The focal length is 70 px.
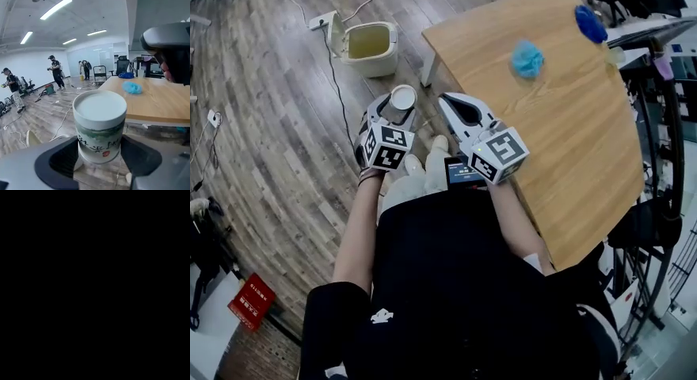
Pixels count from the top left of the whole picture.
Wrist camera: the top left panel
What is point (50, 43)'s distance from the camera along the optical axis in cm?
430.4

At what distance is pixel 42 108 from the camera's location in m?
1.93

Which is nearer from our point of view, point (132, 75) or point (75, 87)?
point (132, 75)

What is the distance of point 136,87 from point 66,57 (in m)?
7.30

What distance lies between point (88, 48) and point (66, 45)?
2.14 metres

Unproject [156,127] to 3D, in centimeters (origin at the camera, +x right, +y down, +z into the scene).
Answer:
(102.8, 52.5, 91.2)

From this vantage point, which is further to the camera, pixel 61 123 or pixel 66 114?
pixel 66 114

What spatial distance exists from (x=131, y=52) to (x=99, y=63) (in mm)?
3326

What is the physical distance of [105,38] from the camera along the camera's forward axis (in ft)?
14.85

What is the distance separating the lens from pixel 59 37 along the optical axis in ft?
14.96

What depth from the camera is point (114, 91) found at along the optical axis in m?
0.50

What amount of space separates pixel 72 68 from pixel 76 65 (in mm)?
540

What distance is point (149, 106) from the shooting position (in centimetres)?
29.9

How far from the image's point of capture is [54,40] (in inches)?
177.58

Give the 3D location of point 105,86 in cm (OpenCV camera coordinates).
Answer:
(9.1, -7.6, 62.3)

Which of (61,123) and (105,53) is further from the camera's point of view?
(105,53)

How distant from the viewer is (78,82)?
4344 millimetres
